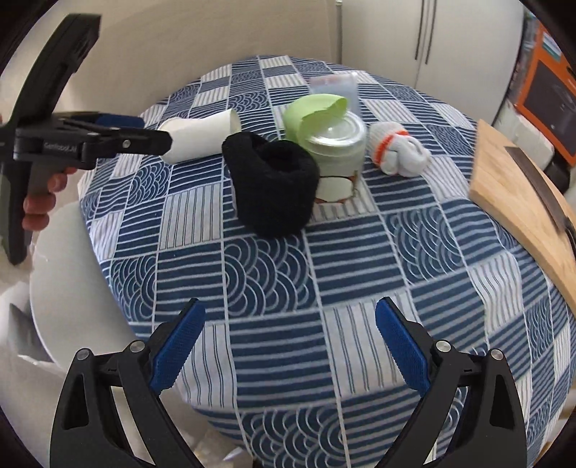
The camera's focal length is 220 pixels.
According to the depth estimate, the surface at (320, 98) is 158 mm from the camera.
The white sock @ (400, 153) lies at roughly 175 mm from the camera.
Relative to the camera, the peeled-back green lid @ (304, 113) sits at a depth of 146 mm.
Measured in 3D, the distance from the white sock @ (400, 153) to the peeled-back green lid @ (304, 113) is 97 mm.
